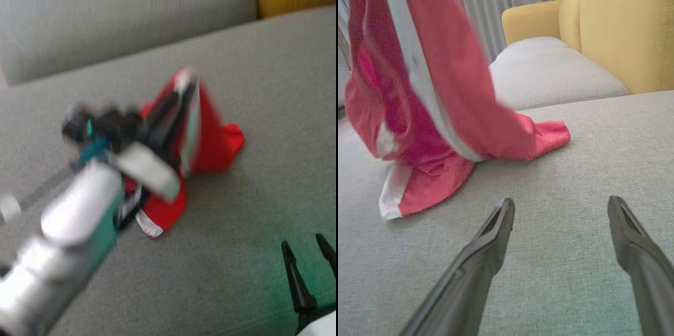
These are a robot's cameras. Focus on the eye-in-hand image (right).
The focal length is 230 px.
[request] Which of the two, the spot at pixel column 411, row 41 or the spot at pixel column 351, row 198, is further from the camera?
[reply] spot at pixel column 351, row 198
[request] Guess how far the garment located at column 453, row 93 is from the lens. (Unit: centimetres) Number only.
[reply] 22.2
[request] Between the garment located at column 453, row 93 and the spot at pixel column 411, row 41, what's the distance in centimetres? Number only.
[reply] 4.6
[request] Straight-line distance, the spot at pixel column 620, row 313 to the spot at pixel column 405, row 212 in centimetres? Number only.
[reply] 21.2
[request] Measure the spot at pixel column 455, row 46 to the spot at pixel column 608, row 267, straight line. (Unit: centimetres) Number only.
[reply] 21.2
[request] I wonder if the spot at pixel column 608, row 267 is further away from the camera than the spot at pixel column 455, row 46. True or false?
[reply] False.
